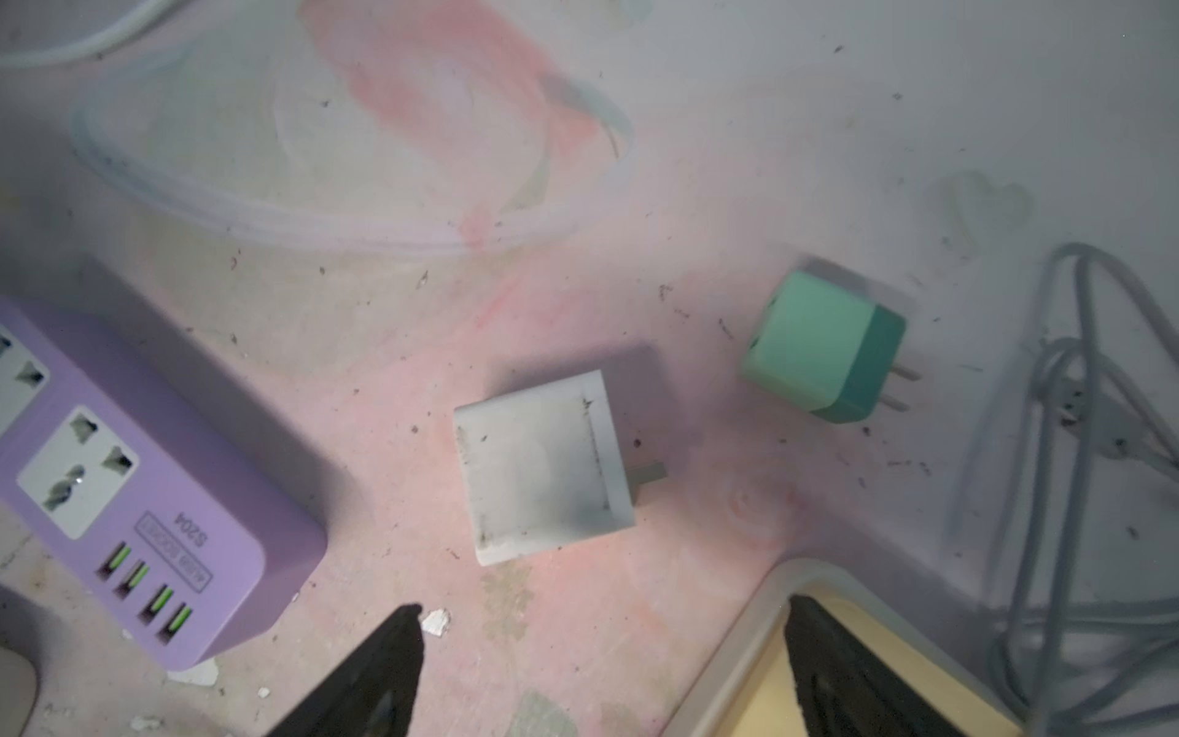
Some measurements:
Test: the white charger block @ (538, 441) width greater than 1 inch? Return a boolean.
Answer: True
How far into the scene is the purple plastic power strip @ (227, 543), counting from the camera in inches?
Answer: 5.8 inches.
